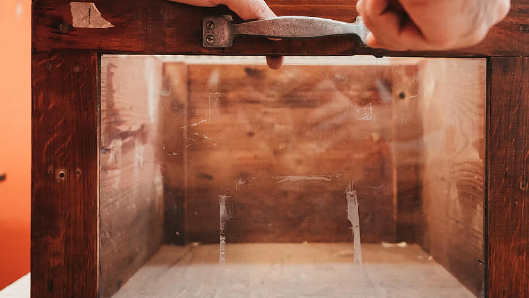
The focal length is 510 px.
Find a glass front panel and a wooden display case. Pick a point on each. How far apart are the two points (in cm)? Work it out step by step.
Glass front panel: pixel (292, 180), depth ≈ 42.9 cm
Wooden display case: pixel (285, 191), depth ≈ 42.9 cm
Offset across the image ≈ 1.0 cm
Depth offset = 42.9 − 42.9 = 0.0 cm
Total distance = √(offset across the image² + depth offset²) = √(1.0² + 0.0²) = 1.0 cm
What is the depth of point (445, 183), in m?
0.435
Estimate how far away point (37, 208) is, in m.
0.400
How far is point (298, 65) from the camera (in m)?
0.425
